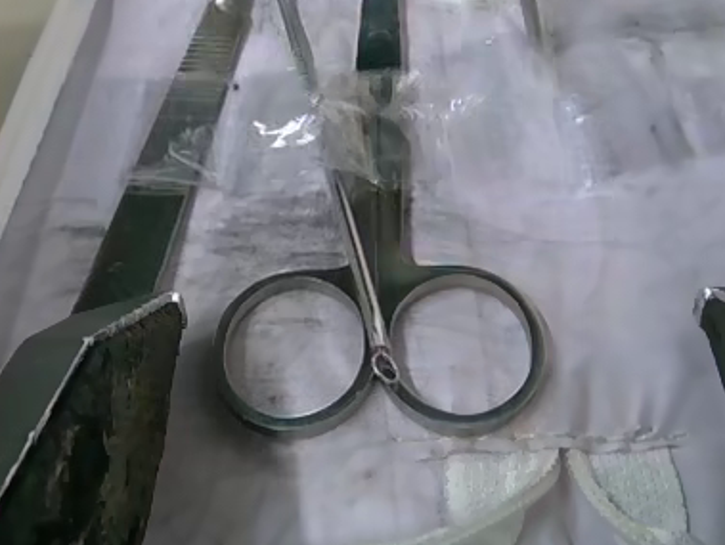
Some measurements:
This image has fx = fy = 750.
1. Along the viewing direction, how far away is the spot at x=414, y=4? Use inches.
6.1in
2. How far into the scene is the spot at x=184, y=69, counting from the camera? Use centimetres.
14.1cm
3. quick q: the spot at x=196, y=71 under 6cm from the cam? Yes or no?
No
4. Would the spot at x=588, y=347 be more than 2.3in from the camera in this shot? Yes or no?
Yes
